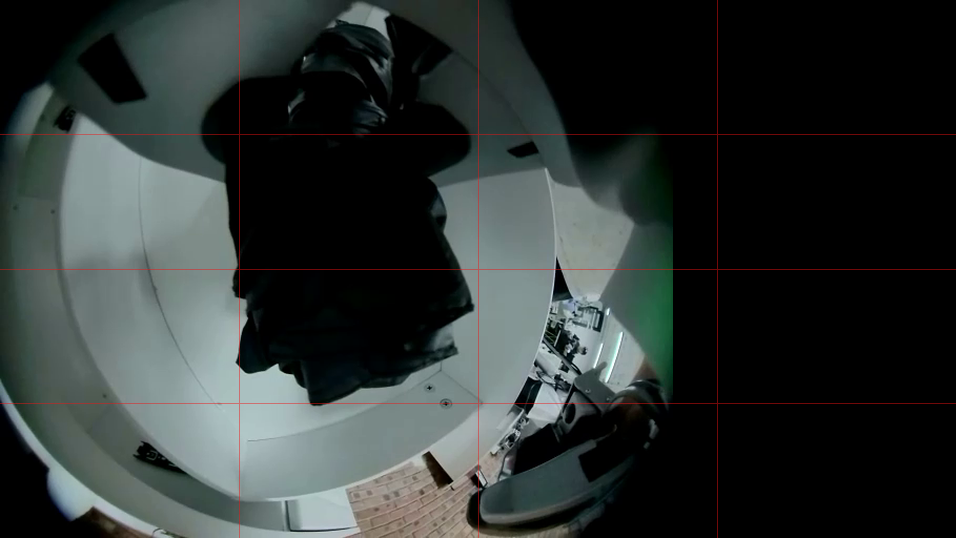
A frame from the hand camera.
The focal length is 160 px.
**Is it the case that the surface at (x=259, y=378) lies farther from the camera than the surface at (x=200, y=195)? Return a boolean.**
True

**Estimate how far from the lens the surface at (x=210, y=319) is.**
111 mm

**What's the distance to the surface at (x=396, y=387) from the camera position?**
168 mm

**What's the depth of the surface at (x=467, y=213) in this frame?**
118 mm

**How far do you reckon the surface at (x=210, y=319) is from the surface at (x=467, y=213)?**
246 mm

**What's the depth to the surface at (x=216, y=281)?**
110 mm

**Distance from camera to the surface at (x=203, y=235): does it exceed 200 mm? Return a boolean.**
False

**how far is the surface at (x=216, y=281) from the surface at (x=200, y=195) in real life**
71 mm

